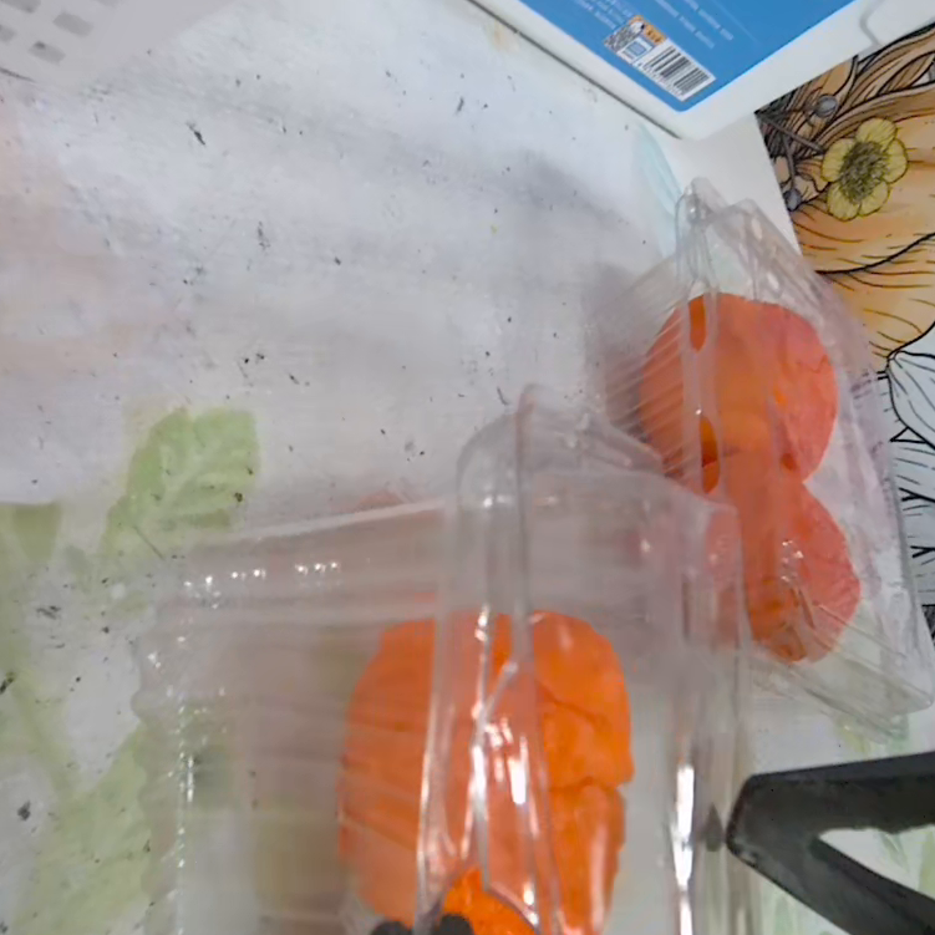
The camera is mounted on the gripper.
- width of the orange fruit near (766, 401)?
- approx. 7.6 cm
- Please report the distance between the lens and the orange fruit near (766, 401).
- approx. 29.2 cm
